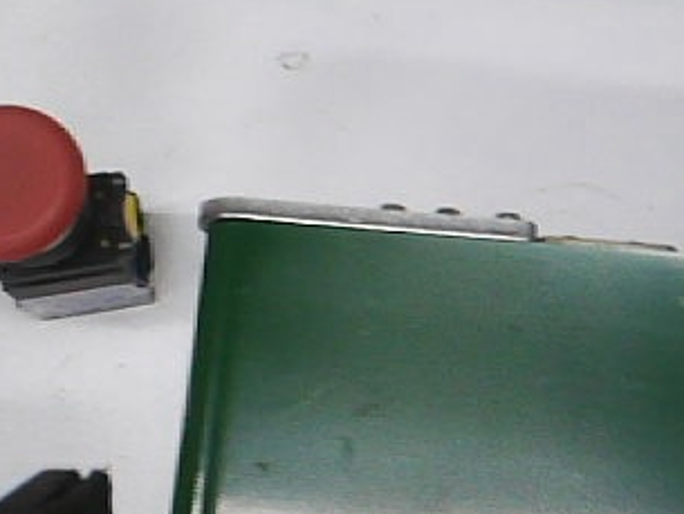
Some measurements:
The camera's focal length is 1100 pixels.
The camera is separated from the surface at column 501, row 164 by 33.4 cm.
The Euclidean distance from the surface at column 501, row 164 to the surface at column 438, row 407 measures 11.0 cm.
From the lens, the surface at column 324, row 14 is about 35.3 cm away.
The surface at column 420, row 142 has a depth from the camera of 33.9 cm.
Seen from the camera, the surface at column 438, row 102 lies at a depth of 34.2 cm.
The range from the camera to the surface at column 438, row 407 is 24.8 cm.
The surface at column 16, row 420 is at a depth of 32.5 cm.
